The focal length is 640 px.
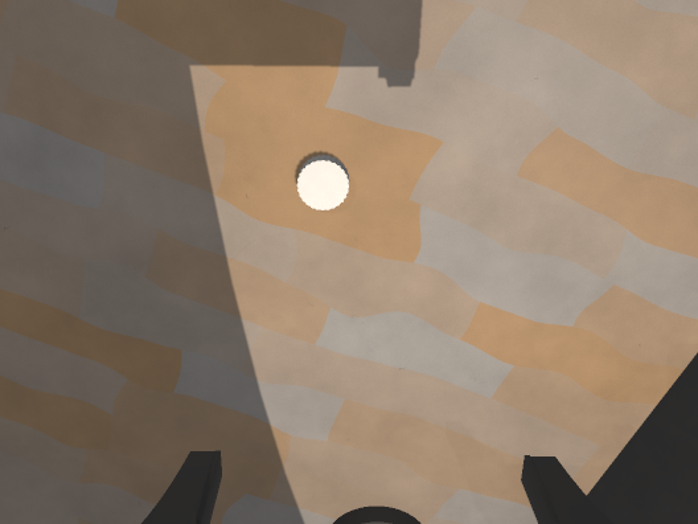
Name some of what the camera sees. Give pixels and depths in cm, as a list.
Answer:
- cap (323, 183): 39.7 cm

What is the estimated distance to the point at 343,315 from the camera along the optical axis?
17.73 inches

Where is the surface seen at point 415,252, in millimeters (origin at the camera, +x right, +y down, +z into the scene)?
(45, -6, 430)

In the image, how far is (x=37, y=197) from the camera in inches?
16.34

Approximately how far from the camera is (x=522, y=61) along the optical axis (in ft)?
1.245

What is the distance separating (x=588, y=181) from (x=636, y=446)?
0.538 metres

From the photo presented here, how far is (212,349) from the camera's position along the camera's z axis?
46.3cm

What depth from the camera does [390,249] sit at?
0.429 m

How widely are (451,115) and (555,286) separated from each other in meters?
0.140

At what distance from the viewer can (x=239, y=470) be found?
51.1 centimetres

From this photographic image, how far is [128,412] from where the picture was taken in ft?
1.600

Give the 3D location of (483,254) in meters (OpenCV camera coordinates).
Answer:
(0.090, -0.005, 0.430)

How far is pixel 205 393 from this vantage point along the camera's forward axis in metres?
0.480

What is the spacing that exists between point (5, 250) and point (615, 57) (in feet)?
1.346
